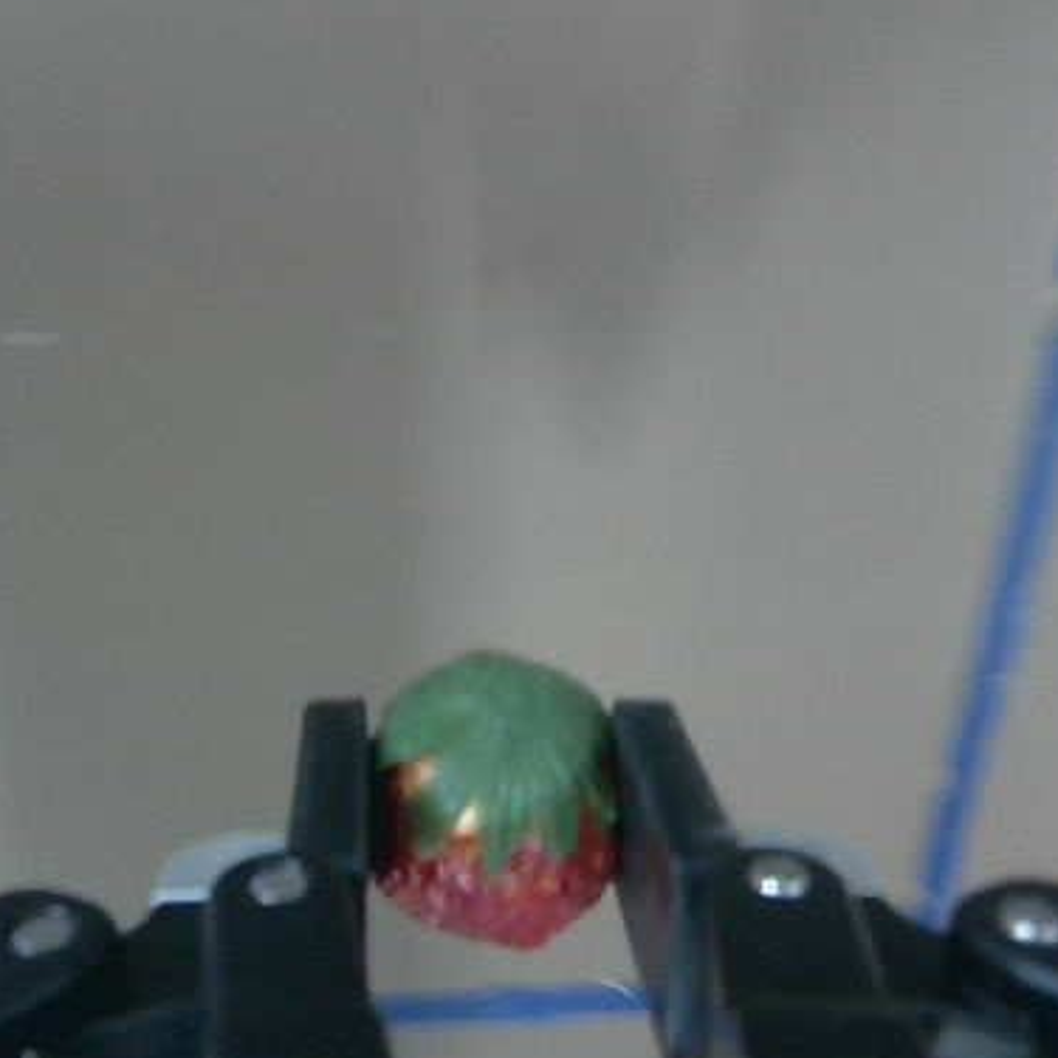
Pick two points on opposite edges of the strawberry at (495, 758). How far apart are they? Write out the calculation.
Real size ≈ 3.1 cm
Edge pixels: (495, 653), (495, 940)
Size in pixels = 940 − 653 = 287 px
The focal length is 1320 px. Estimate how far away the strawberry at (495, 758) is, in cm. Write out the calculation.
Distance = focal length × real size / size in pixels = 1320 × 3.1 / 287 = 14.3 cm
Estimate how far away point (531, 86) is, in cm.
20.2
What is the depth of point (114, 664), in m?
0.245
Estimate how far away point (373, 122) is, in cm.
20.3
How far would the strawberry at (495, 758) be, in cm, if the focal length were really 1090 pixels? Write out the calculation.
Distance = focal length × real size / size in pixels = 1090 × 3.1 / 287 = 11.8 cm
